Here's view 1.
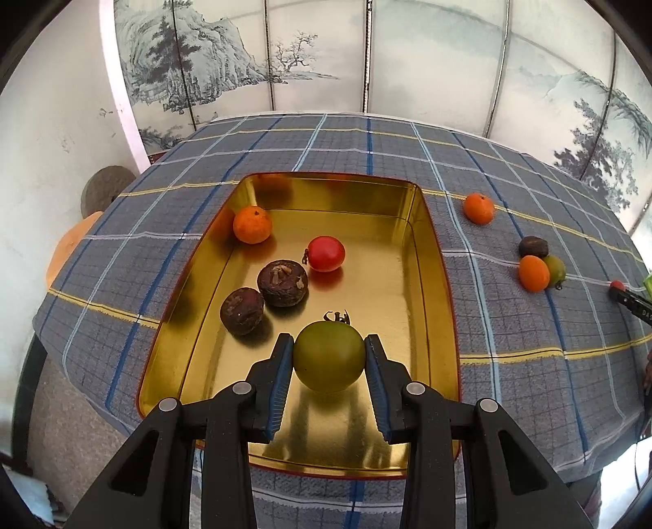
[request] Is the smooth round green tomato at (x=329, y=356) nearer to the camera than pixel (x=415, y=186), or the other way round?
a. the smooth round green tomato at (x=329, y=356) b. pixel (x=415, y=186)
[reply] a
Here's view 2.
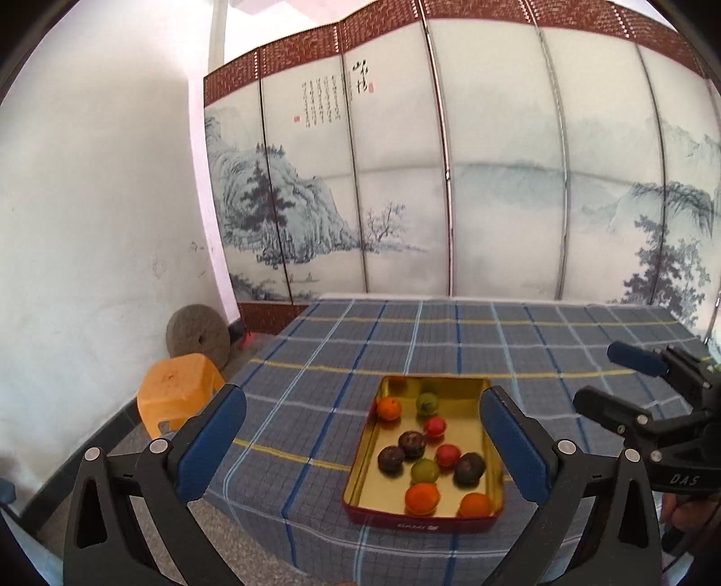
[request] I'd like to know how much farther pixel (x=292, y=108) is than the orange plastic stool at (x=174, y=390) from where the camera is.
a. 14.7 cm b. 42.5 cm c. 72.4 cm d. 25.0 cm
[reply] b
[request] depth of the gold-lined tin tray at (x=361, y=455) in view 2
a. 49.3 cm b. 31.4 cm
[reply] b
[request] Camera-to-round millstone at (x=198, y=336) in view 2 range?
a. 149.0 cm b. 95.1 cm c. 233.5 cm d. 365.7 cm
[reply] a
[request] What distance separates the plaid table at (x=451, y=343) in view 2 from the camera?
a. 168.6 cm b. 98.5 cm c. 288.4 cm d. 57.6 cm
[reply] d
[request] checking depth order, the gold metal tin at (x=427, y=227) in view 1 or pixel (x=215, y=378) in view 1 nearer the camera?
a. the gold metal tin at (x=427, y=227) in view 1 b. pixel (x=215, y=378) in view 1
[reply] b
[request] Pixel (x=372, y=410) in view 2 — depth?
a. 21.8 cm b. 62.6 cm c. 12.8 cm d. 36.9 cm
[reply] d
